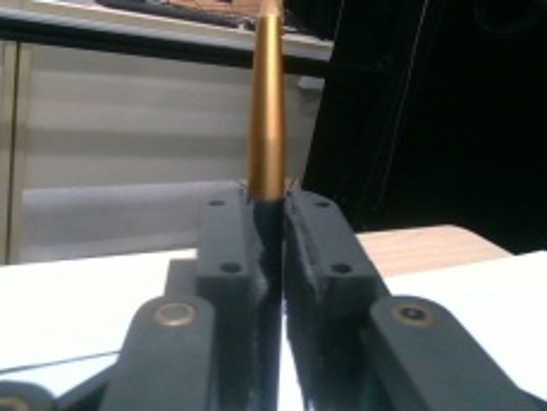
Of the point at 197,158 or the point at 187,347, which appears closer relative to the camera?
the point at 187,347

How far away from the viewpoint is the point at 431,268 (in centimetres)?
52.7

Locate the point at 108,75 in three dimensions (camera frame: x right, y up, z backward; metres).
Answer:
(-0.457, 0.360, -1.385)

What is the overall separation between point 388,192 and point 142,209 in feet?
2.848

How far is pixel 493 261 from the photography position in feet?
1.756

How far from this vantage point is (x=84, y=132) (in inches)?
55.63

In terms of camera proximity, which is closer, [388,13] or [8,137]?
[8,137]

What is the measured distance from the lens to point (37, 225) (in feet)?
5.281

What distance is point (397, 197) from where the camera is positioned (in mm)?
1590

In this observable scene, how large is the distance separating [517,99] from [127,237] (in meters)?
1.257

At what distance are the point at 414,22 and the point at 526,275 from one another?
40.43 inches

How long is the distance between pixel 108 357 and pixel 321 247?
0.218m

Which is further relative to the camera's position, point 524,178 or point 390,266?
point 524,178

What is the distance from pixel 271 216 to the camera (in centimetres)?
10.6

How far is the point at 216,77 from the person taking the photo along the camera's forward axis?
1.617 m

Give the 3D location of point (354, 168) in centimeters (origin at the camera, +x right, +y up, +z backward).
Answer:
(22.8, 10.8, -153.2)

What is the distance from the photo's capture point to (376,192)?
156.8 centimetres

